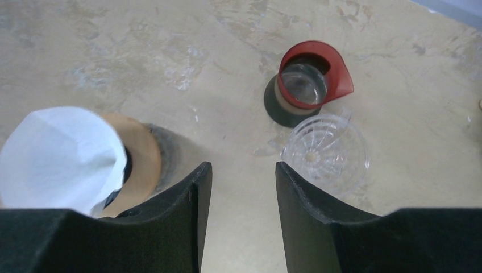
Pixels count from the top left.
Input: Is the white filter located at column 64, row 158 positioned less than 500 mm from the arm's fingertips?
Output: Yes
